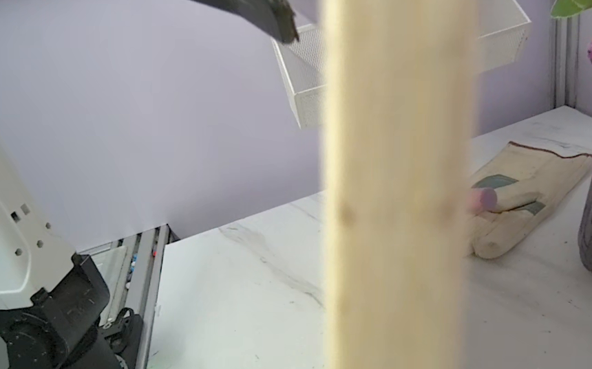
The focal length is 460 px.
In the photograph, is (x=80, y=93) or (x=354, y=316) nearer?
(x=354, y=316)

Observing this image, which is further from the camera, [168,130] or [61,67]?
[168,130]

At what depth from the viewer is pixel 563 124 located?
0.709 m

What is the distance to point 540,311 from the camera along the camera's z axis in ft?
1.392

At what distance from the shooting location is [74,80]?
689 mm

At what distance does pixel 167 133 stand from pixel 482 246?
482 mm

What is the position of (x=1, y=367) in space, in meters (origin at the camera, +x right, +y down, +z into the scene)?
(-0.350, 0.209, 0.611)

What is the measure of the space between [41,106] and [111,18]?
5.97 inches

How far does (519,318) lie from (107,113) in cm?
60.1

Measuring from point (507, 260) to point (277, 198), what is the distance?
0.412 meters

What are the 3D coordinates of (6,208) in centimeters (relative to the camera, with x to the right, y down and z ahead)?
(-21.8, 1.9, 39.4)

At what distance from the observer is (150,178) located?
76.0cm

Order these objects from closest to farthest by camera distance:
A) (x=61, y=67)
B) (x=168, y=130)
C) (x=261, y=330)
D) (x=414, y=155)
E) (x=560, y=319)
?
(x=414, y=155), (x=560, y=319), (x=261, y=330), (x=61, y=67), (x=168, y=130)

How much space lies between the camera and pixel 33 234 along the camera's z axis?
0.413m

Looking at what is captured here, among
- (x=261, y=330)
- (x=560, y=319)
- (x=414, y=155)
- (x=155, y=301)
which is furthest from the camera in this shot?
(x=155, y=301)

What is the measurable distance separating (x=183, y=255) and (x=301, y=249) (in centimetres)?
18.6

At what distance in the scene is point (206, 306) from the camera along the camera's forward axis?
0.591m

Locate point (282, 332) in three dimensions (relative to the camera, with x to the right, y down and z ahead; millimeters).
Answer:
(-12, 153, 512)

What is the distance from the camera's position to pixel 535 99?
2.604ft

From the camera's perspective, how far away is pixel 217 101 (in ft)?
2.382

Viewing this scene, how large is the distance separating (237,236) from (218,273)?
8.3 cm

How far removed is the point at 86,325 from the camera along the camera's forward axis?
455 mm

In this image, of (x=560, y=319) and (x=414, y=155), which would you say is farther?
(x=560, y=319)
